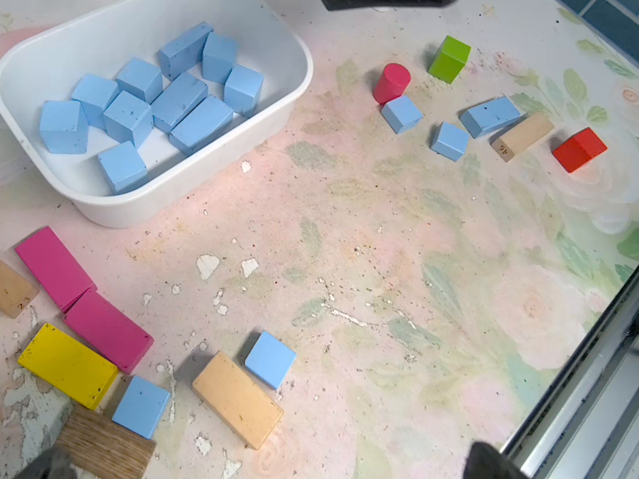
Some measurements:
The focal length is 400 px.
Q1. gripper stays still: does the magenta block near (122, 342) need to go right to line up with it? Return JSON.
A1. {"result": true}

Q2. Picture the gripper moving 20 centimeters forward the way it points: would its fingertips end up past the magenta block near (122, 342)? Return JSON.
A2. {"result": true}

